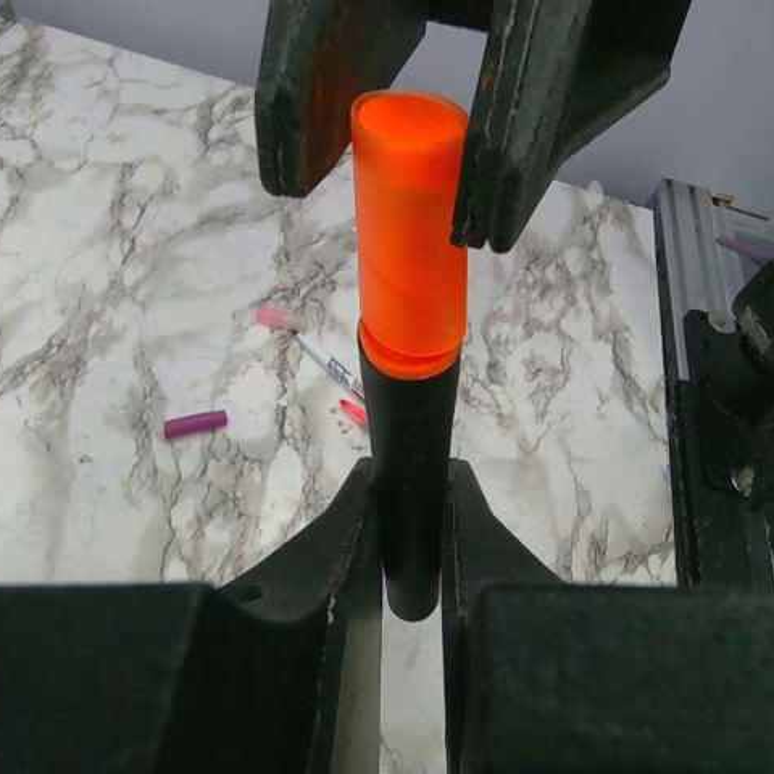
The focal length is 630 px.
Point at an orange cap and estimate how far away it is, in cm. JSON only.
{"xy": [407, 136], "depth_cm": 7.5}
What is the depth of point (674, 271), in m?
0.66
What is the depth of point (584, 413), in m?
0.53
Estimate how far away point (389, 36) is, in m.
0.10
